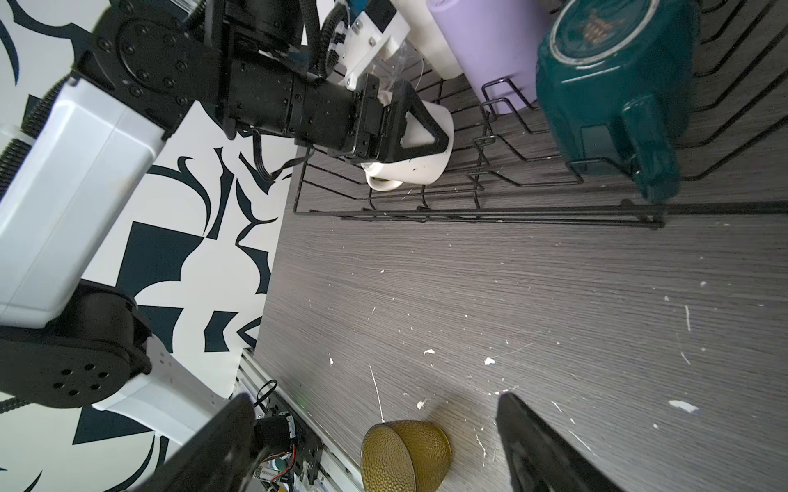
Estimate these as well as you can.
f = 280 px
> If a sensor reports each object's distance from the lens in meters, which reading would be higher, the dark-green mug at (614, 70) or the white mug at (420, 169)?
The white mug.
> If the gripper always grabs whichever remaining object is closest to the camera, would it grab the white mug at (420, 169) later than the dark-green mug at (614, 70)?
Yes.
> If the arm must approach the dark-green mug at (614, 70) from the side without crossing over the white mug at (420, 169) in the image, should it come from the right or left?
Right.
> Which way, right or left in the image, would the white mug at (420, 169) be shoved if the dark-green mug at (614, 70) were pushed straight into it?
Left.
